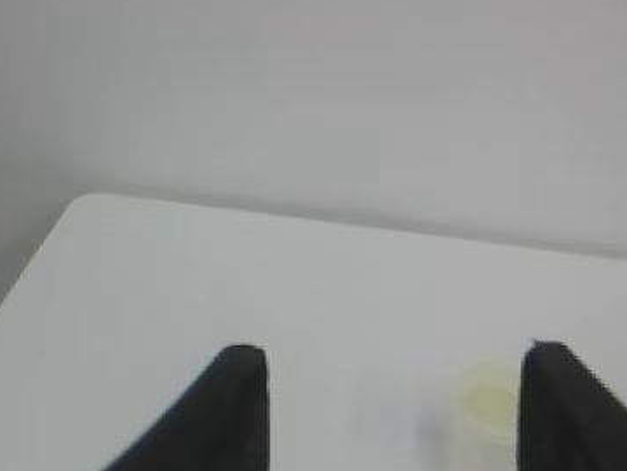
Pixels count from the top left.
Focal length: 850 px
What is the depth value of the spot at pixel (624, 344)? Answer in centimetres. 76.9
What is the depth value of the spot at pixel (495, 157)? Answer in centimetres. 83.7
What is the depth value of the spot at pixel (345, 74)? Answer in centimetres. 80.2
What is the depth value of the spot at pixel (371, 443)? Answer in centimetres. 65.8
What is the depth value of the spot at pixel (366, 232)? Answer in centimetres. 88.1
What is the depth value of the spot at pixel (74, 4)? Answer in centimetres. 79.4
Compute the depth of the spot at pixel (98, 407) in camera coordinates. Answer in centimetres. 67.3
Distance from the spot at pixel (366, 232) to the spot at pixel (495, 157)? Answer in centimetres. 15.3
